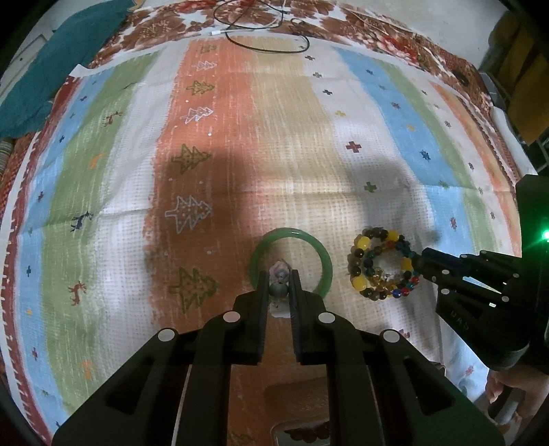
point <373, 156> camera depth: 23.7 cm
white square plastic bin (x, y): White square plastic bin not found
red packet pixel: No red packet in view
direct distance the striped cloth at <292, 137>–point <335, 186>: 7.6 cm
